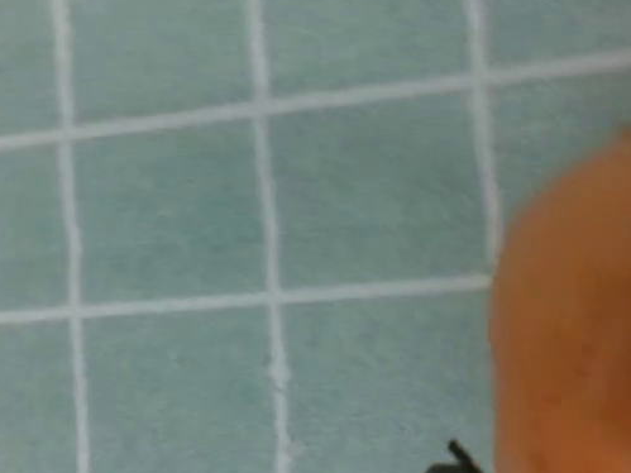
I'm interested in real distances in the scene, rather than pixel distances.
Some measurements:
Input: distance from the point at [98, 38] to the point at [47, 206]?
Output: About 3.9 cm.
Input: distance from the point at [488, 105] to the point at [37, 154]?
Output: About 10.2 cm.
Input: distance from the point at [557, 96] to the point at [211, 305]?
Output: About 8.2 cm.
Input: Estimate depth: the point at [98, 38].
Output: About 25.5 cm.
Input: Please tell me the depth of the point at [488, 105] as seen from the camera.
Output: About 22.0 cm.
